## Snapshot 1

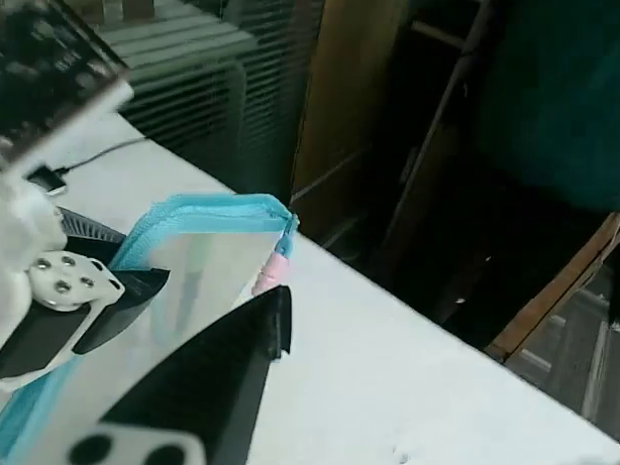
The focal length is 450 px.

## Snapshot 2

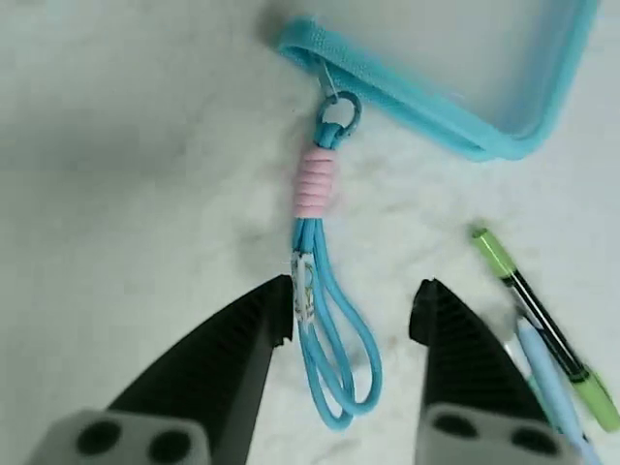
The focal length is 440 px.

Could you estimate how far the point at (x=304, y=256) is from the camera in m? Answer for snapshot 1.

0.605 m

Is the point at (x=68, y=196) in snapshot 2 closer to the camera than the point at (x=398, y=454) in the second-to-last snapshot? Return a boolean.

true

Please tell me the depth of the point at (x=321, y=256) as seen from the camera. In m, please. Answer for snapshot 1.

0.611 m

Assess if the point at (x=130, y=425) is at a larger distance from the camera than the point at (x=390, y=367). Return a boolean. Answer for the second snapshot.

false

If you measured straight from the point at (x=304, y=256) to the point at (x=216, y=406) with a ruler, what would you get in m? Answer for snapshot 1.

0.519 m

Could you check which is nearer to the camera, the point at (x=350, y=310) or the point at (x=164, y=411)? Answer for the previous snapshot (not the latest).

the point at (x=164, y=411)

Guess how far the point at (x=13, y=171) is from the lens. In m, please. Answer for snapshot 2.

0.186 m

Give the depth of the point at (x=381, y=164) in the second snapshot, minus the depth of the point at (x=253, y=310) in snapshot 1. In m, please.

0.100 m

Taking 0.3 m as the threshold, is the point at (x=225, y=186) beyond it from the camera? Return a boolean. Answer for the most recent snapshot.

false

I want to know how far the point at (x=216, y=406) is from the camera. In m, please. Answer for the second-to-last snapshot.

0.087 m

